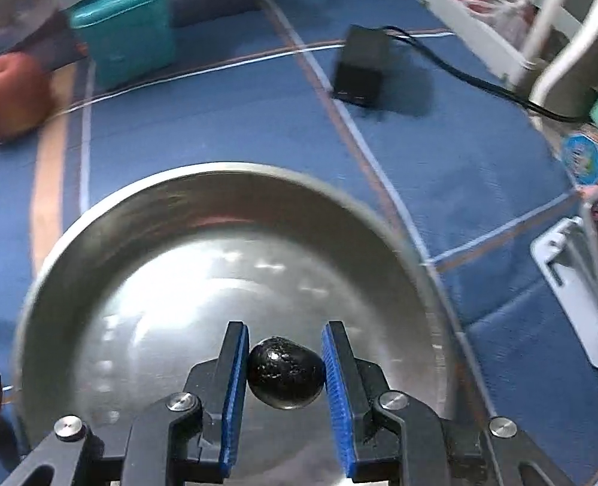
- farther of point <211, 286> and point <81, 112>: point <81, 112>
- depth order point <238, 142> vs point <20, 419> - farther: point <238, 142>
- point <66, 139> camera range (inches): 9.7
